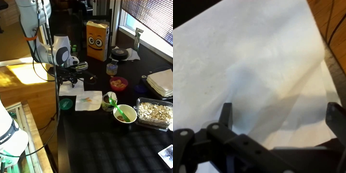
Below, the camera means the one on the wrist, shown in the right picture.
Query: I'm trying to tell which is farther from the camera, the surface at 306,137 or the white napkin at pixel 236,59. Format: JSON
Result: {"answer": "surface at 306,137"}
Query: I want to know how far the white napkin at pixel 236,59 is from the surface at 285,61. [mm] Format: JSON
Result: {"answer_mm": 41}
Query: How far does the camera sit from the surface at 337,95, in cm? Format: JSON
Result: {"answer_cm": 16.8}
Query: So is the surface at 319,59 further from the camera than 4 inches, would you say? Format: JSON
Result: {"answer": true}
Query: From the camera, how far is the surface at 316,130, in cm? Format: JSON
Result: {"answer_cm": 18.0}
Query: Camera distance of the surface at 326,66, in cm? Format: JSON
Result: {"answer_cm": 15.9}
